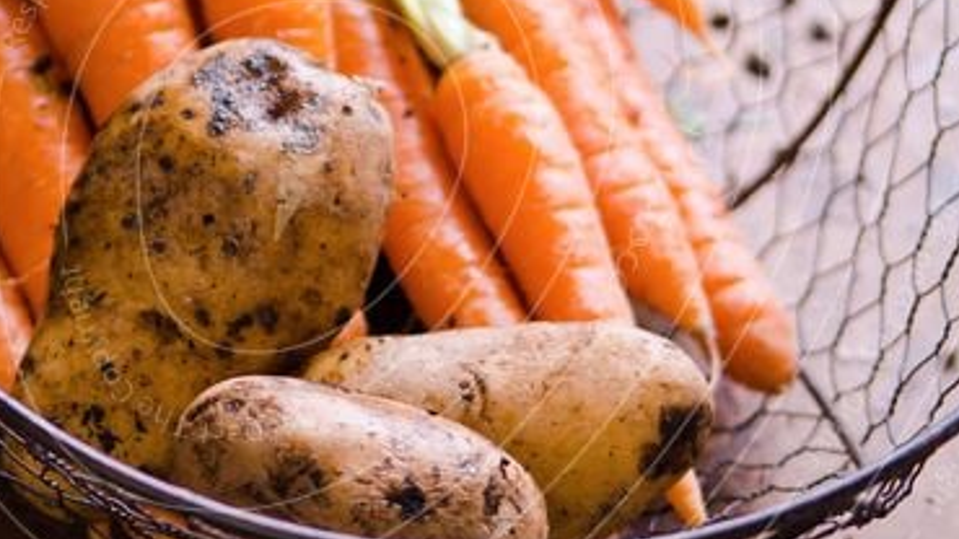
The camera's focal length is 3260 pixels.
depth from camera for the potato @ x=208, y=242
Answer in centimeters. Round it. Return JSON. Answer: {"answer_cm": 64}
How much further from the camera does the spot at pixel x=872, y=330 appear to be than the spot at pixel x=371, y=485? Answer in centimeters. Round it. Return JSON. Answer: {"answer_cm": 13}
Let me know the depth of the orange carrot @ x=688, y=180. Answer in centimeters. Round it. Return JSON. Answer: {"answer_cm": 75}
